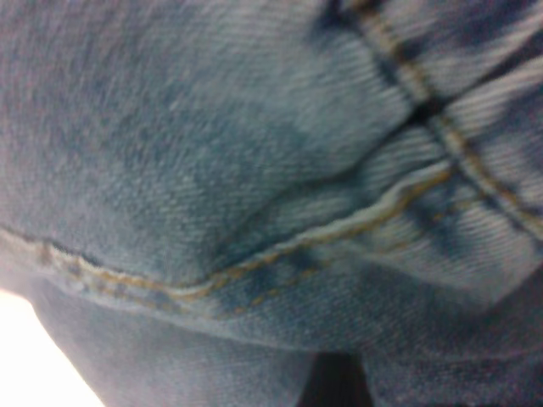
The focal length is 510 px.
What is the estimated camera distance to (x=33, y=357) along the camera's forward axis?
0.170m
